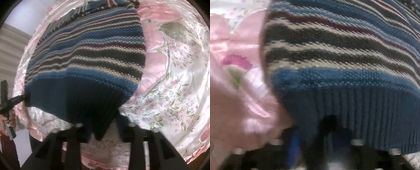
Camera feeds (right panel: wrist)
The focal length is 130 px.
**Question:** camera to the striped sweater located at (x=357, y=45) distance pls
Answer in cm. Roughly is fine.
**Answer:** Approximately 11 cm

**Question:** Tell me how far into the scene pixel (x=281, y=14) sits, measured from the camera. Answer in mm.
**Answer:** Approximately 114 mm

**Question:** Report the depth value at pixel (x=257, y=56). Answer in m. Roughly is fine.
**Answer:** Approximately 0.11 m

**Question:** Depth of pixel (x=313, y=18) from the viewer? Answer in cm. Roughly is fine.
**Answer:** Approximately 11 cm

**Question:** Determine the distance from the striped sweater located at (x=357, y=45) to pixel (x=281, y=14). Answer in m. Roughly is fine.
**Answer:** Approximately 0.08 m

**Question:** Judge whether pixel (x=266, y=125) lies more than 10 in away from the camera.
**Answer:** No

